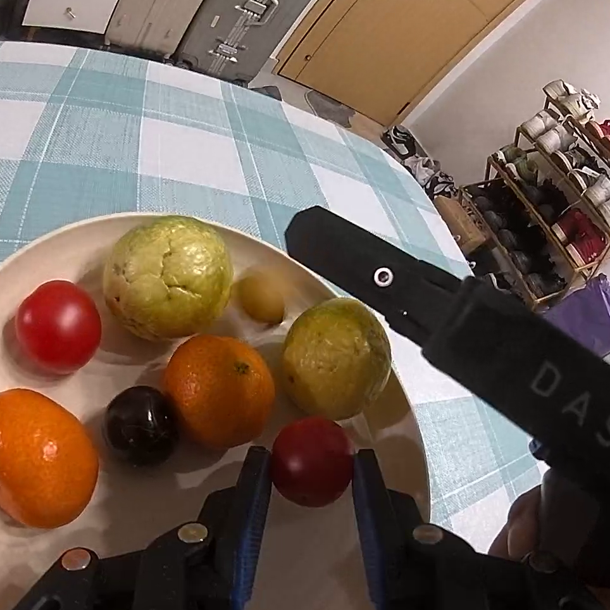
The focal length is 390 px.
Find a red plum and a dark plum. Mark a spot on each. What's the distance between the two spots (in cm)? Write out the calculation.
Red plum: at (312, 462), depth ≈ 11.6 cm
Dark plum: at (141, 426), depth ≈ 12.7 cm
Gap in the image plane ≈ 6.1 cm
Depth gap = 12.7 - 11.6 = 1.1 cm
Straight-line distance = √(gap in the image plane² + depth gap²) = √(6.1² + 1.1²) = 6.2 cm
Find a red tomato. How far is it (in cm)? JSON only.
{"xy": [59, 326], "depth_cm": 12.0}
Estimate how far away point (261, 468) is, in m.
0.105
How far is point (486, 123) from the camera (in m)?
1.941
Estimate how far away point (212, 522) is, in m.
0.083
